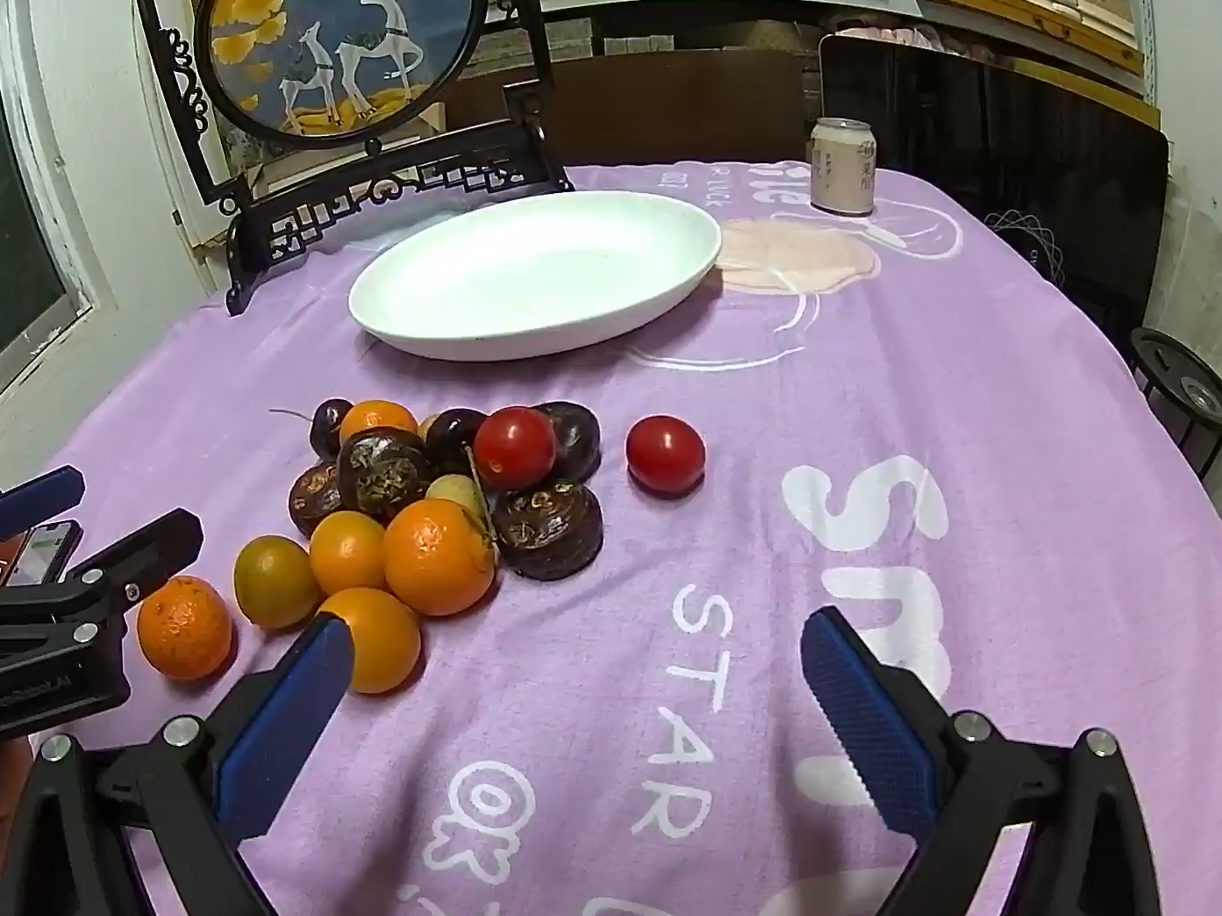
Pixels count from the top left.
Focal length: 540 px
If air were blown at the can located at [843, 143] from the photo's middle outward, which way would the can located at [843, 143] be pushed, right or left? right
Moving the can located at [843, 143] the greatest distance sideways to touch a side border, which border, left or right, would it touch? left
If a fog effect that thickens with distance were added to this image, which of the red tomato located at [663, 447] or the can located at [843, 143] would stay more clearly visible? the red tomato
